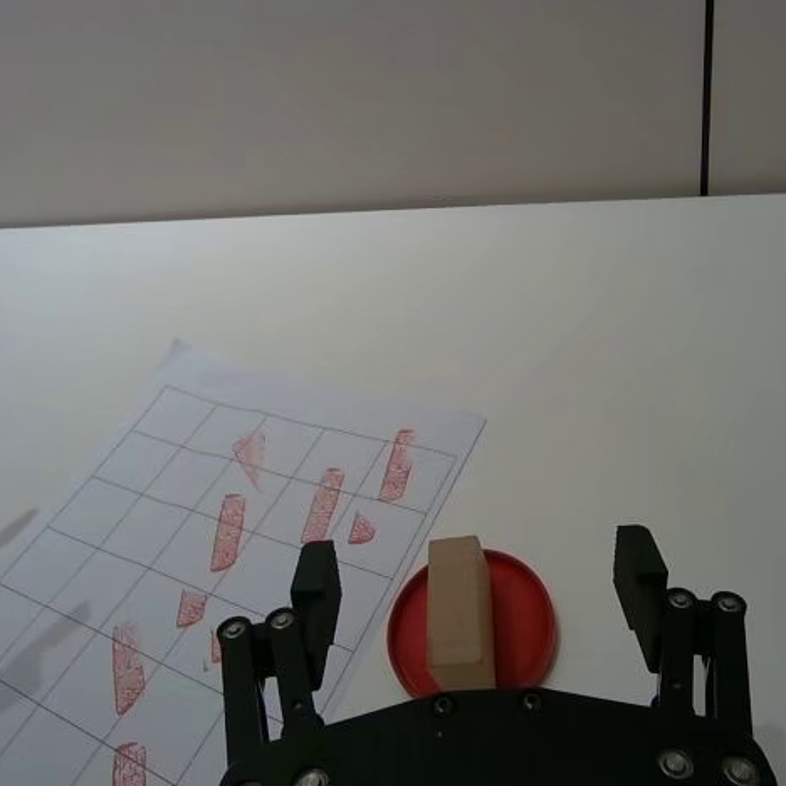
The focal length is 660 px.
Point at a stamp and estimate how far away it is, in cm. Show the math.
Position in the image: (459, 615)
Edge pixels: (427, 614), (491, 612)
Size in the image = √((491 - 427)² + (614 - 612)²) = 64 px
Actual size ≈ 2.2 cm
Depth = focal length · actual size / size in the image = 660 · 2.2 / 64 = 22.7 cm
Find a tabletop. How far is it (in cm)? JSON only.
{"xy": [729, 368], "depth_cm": 30.2}
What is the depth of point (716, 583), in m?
0.245
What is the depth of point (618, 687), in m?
0.228
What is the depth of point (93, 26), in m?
0.435
